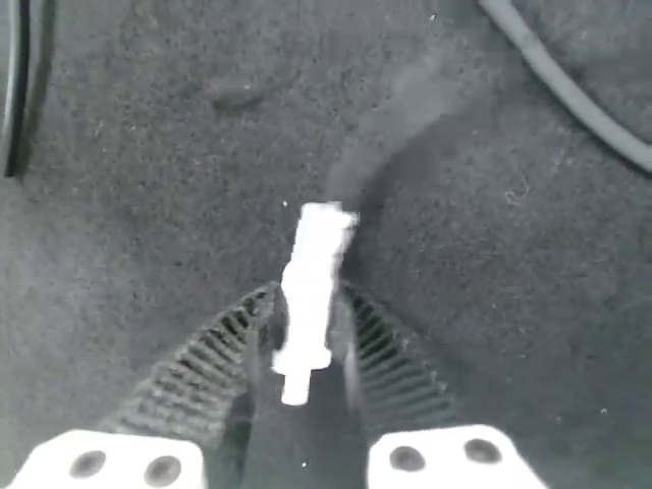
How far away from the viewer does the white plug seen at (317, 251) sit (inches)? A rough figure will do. 4 in
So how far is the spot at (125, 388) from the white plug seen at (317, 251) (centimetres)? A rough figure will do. 8 cm
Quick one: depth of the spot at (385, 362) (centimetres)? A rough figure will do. 10 cm
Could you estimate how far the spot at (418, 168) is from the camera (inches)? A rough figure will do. 5 in
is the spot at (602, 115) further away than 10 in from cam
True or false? False
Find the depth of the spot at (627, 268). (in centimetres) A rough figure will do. 11 cm
